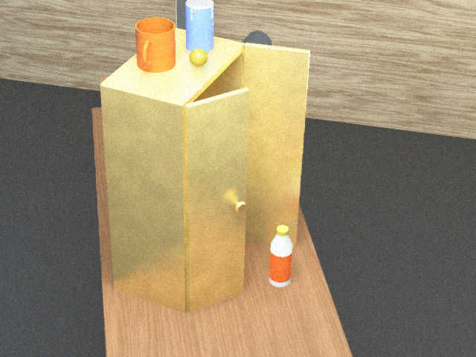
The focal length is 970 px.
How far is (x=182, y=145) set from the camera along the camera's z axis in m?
2.15

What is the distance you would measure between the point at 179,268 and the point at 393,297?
176.9 centimetres

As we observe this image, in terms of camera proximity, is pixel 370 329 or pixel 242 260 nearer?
pixel 242 260

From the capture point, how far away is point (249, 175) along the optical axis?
100.43 inches

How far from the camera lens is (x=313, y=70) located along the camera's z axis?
4.92 meters

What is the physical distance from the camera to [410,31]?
4.69 m

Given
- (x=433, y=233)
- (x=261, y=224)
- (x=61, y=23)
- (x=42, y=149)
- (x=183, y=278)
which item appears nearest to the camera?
(x=183, y=278)

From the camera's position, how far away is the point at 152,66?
2208 millimetres

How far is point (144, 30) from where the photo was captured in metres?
2.24

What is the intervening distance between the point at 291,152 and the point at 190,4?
0.48 meters

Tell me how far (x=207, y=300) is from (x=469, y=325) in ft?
5.59

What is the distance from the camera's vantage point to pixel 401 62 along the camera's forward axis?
4.79 m

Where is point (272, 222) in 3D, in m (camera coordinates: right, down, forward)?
(0.093, 0.117, 2.620)

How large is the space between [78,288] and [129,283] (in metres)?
1.53

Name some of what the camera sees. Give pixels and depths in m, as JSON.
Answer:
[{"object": "mug", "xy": [155, 44], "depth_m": 2.176}, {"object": "ball", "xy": [198, 57], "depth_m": 2.214}]

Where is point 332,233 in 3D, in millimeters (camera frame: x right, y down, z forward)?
(418, 241, 4272)

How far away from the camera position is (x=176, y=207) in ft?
7.41

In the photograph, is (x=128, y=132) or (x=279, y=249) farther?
(x=279, y=249)
